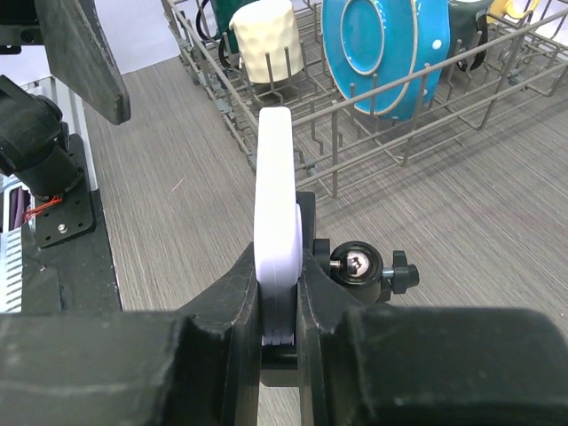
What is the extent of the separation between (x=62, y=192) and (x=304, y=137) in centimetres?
33.0

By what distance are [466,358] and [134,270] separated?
0.408m

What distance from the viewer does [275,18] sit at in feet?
1.428

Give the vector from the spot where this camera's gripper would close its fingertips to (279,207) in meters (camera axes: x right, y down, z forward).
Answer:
(0.001, -0.020, -0.049)

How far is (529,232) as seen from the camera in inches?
14.41

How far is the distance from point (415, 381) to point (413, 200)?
1.319 feet

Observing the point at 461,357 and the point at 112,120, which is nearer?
the point at 461,357

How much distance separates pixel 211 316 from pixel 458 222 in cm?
37.1

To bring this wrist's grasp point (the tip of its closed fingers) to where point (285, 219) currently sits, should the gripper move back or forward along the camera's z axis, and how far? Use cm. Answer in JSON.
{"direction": "back", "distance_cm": 5.1}

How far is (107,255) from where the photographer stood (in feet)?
1.331

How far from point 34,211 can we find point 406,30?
48.2 cm

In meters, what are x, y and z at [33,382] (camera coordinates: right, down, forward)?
(-0.022, 0.015, 0.030)

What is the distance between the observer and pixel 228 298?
8.7cm

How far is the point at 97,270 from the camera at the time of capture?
395 mm

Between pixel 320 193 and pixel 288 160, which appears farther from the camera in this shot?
pixel 320 193

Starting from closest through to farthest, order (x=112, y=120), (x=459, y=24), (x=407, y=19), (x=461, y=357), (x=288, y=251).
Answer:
1. (x=461, y=357)
2. (x=288, y=251)
3. (x=112, y=120)
4. (x=407, y=19)
5. (x=459, y=24)

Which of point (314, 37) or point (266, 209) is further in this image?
point (314, 37)

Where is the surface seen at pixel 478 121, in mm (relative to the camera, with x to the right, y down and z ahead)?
(263, -125, 469)

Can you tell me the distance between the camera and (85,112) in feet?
1.899

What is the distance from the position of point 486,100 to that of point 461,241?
6.39 inches

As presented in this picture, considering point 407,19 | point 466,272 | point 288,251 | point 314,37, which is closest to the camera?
point 288,251

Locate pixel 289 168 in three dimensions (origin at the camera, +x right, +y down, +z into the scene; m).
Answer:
(0.001, -0.014, 0.110)

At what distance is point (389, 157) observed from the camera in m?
0.448

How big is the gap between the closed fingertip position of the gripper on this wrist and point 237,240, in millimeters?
255

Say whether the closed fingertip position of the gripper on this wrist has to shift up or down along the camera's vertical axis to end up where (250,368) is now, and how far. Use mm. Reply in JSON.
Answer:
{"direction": "down", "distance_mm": 19}

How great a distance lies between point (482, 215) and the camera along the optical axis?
384 millimetres

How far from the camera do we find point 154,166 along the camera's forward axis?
0.485 metres
